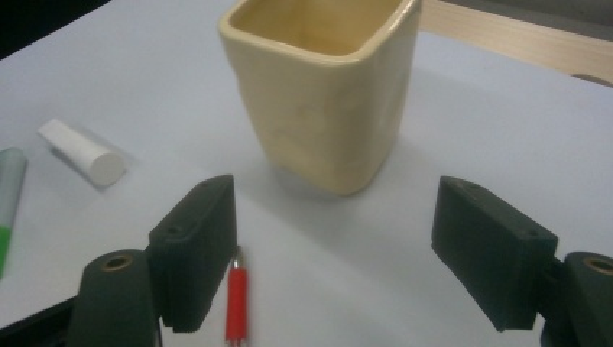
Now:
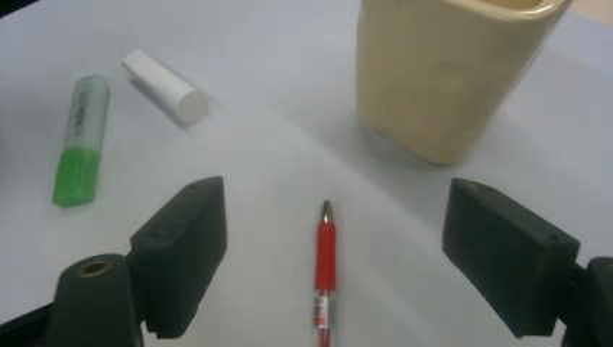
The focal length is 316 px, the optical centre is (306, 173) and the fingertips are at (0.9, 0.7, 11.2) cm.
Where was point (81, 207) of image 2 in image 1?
out of view
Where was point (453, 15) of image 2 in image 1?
[294, 65]
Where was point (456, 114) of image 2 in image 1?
[335, 149]
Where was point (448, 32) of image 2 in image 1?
[297, 80]
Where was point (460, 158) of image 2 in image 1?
[362, 186]
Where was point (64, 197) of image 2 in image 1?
out of view
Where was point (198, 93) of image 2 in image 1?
[113, 155]
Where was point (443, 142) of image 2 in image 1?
[337, 174]
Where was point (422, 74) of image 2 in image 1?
[294, 117]
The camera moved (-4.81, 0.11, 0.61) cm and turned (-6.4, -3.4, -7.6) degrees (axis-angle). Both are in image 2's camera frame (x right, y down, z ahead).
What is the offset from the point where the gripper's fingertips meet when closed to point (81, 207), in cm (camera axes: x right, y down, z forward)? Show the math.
In image 1: out of view, so can't triangulate
Estimated depth ≈ 22.1 cm
Right of the camera ≈ -15.9 cm
Down from the camera ≈ 2.4 cm
From the fingertips = (right, down, depth) - fingertips = (-15.9, 2.4, 22.1) - (0.9, 0.7, 11.2) = (-16.8, 1.7, 10.9) cm
Would closing now pinch that exact spot? no
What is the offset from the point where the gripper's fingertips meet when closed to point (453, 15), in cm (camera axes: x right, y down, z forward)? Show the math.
In image 1: (294, 65)
Lens distortion: small
Corrected for the turn = (294, 65) rotated by (6.4, 3.4, 7.6) degrees = (330, 24)
Parallax in x = 330 - 453 = -123 px
Pixels from centre = 330 - 306 = 24 px
Depth = (focal length × move right - pixels from centre × move ahead) / parallax = (316 × (-4.81) - 24 × 0.61) / (-123) = (-1519.96 - 14.64) / (-123) = -1534.6 / (-123) = 12.5 cm
Right of the camera = (x - centre x) × depth / focal length = (453 - 306) × 12.5 / 316 = 5.8 cm
Down from the camera = (y - centre y) × depth / focal length = (15 - 173) × 12.5 / 316 = -6.2 cm
From the fingertips = (right, down, depth) - fingertips = (5.8, -6.2, 12.5) - (0.9, 0.7, 11.2) = (4.9, -6.9, 1.3) cm
Would closing now pinch that exact spot? no
